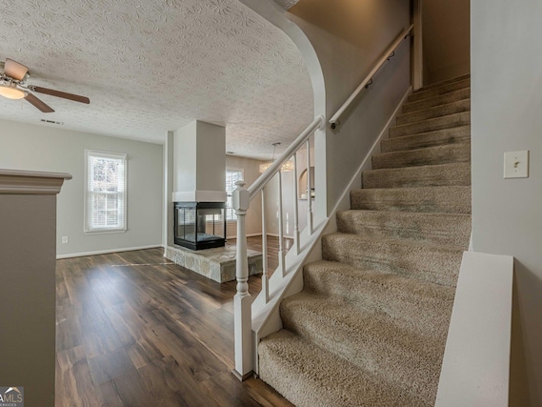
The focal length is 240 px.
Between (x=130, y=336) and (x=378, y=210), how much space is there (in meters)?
2.30

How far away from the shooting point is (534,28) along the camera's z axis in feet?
3.25

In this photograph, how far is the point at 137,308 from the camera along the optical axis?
240 centimetres

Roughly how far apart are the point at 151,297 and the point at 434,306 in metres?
2.64

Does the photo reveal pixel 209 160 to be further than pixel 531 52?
Yes

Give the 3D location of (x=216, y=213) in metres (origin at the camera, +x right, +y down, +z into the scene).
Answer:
(-1.04, 0.20, 4.59)

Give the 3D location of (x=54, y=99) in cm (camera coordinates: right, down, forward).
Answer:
(-294, -141, 322)

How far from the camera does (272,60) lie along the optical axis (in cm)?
253

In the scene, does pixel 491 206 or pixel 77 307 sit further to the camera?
pixel 77 307

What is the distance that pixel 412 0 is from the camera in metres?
3.51

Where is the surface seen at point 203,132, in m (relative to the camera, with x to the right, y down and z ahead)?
(-1.20, -1.27, 4.25)

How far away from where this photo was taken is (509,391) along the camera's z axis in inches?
28.4

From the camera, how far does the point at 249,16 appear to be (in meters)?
1.91

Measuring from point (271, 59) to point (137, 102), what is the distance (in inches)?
82.2

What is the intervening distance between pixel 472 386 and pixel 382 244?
0.93 meters

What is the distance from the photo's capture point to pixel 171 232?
4.66m

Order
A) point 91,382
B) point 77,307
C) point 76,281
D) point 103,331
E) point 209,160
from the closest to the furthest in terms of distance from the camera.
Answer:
1. point 91,382
2. point 103,331
3. point 77,307
4. point 76,281
5. point 209,160

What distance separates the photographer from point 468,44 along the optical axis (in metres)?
3.94

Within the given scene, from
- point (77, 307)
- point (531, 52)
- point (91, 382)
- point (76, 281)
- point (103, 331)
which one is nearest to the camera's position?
point (531, 52)

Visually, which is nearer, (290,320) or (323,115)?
(290,320)

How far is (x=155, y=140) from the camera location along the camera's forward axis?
17.5 feet

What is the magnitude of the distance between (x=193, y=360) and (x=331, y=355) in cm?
93

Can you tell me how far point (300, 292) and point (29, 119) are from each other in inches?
208
